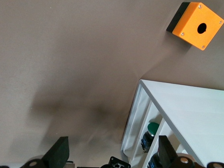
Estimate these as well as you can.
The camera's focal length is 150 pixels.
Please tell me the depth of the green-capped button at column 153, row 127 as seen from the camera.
The depth is 370 mm.
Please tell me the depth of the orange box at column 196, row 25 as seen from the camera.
The depth is 308 mm.
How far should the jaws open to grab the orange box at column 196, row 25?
The orange box at column 196, row 25: about 98 mm.
